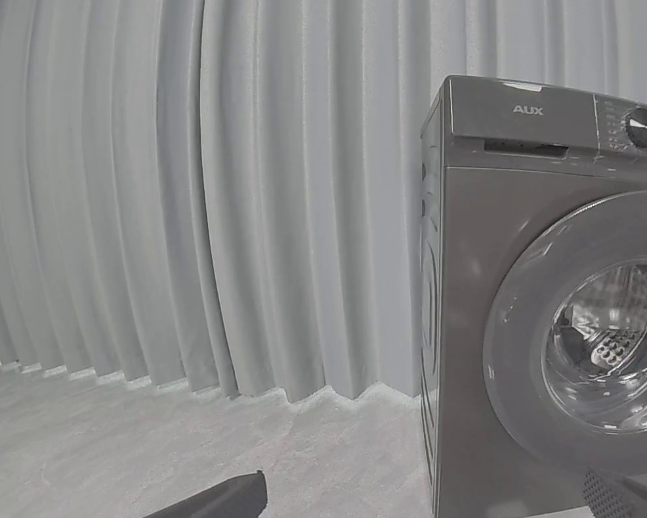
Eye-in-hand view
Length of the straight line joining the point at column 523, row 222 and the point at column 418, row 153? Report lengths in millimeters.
527 mm
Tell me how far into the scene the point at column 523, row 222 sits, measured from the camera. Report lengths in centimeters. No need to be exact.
42 cm
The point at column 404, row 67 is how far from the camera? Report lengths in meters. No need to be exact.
0.86 m
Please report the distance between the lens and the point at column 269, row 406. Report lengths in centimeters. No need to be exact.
113 cm
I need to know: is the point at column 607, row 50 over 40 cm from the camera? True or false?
true
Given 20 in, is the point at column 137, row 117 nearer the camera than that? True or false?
false
